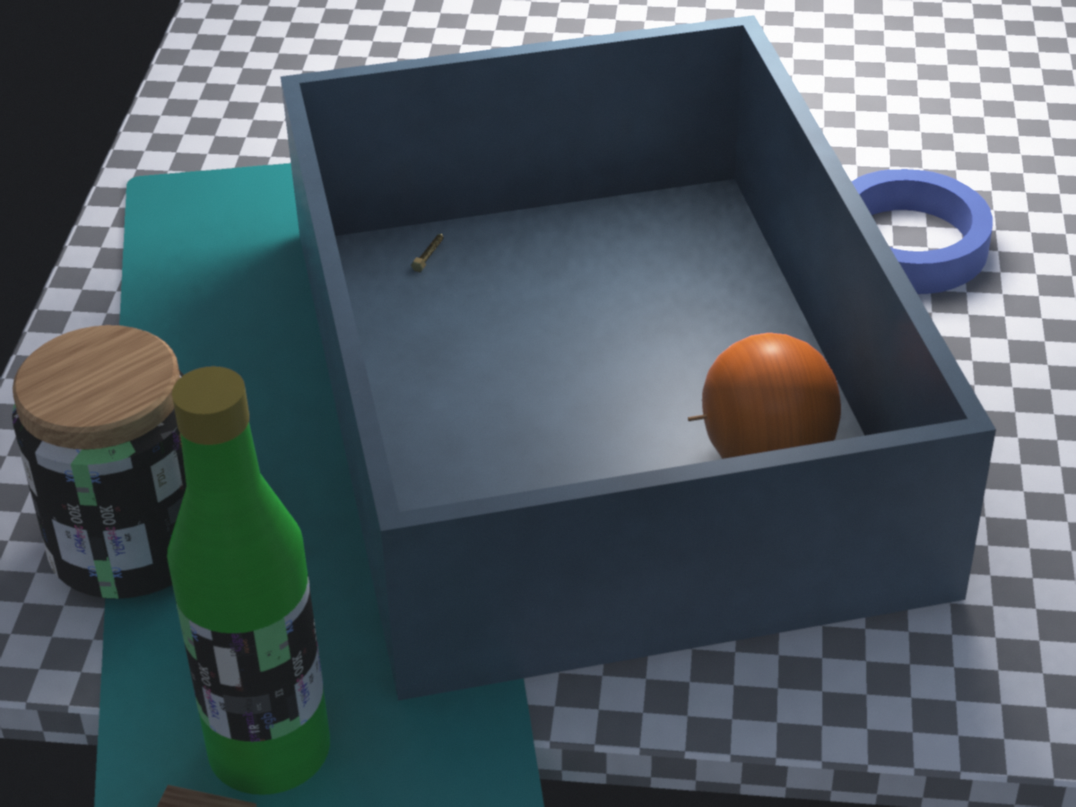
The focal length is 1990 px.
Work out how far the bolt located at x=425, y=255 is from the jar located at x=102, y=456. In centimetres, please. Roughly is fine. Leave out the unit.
33

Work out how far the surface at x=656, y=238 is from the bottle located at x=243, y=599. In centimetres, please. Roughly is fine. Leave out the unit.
50

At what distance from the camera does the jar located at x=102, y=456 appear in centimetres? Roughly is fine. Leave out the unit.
98

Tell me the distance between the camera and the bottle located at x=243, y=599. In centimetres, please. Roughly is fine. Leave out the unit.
86

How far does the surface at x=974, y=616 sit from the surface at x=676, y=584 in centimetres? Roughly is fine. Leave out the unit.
17

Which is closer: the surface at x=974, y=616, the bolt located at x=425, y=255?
surface at x=974, y=616

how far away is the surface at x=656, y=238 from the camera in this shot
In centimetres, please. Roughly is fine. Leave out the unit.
127

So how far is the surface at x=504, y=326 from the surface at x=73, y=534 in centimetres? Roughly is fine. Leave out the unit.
31

